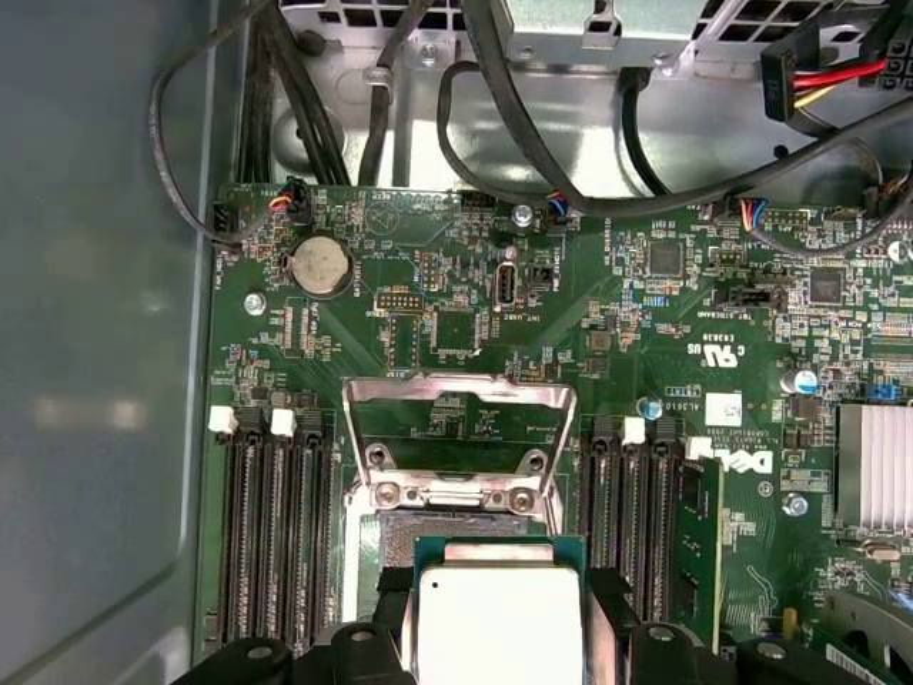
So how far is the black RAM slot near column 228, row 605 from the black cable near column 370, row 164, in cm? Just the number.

17

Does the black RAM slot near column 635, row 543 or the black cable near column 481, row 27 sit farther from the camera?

black RAM slot

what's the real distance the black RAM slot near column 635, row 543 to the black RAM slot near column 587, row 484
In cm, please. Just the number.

3

